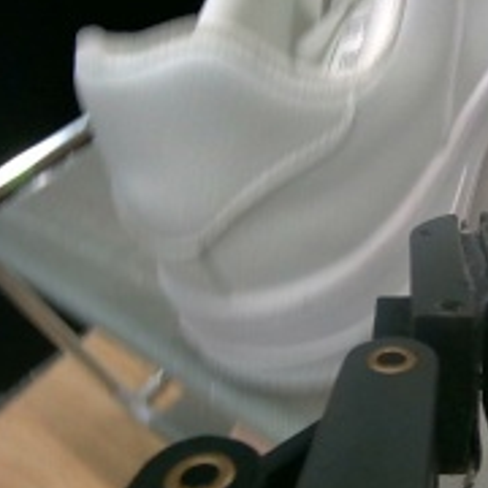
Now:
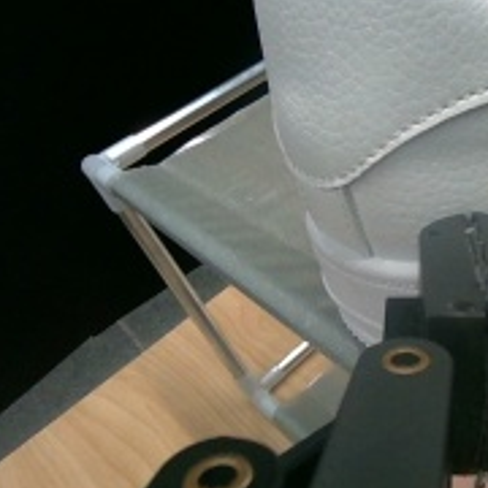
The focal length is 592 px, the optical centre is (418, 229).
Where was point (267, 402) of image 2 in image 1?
[143, 412]
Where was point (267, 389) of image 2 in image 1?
[145, 399]
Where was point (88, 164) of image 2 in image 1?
out of view
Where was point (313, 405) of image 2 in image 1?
[184, 409]
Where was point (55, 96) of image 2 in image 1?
out of view
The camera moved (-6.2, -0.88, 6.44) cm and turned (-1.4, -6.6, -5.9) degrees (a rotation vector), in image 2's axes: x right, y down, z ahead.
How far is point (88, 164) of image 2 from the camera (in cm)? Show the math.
In image 1: out of view, so can't triangulate
Estimated depth ≈ 27.4 cm
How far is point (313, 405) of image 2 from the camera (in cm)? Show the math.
In image 1: (184, 409)
Lens distortion: small
Corrected for the turn = (184, 409) rotated by (1.4, 6.6, 5.9) degrees = (245, 366)
Parallax in x = 245 - 313 = -68 px
Pixels from centre = 245 - 418 = -173 px
Depth = (focal length · move right - pixels from centre · move ahead) / parallax = (592 · (-6.2) - (-173) · 6.44) / (-68) = (-3670.4 - (-1114.12)) / (-68) = -2556.28 / (-68) = 37.6 cm
